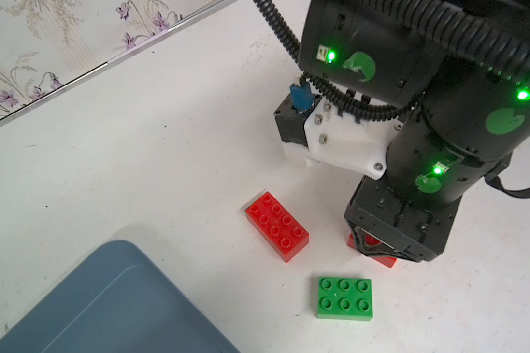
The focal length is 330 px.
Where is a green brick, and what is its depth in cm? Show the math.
Position in the image: (345, 294)
Opposite edges: (318, 297), (372, 300)
Apparent size = √((372 − 318)² + (300 − 297)²) = 54 px
True size ≈ 4.7 cm
Depth = focal length × true size ÷ apparent size = 330 × 4.7 ÷ 54 = 28.7 cm
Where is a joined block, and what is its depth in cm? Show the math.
Position in the image: (277, 226)
Opposite edges: (255, 200), (299, 250)
Apparent size = √((299 − 255)² + (250 − 200)²) = 67 px
True size ≈ 6.7 cm
Depth = focal length × true size ÷ apparent size = 330 × 6.7 ÷ 67 = 33.0 cm
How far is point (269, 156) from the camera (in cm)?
38.3
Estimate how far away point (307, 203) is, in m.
0.354
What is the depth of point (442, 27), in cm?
11.1
